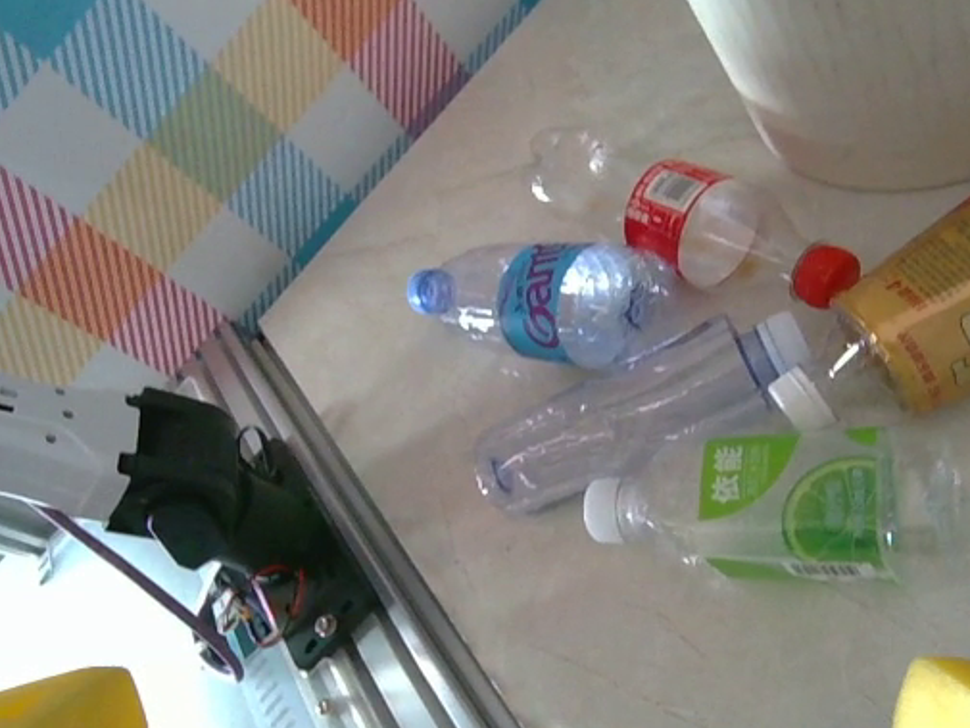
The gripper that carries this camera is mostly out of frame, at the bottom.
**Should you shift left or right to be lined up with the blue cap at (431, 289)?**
Left, as far as I can tell.

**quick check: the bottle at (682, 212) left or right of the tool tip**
Should be right.

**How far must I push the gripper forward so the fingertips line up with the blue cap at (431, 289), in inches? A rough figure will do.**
17 inches more.

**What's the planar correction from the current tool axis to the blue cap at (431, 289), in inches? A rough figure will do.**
Move the gripper 2 inches to the left and 3 inches down.

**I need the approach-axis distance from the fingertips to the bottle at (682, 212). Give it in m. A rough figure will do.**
0.34 meters or so.

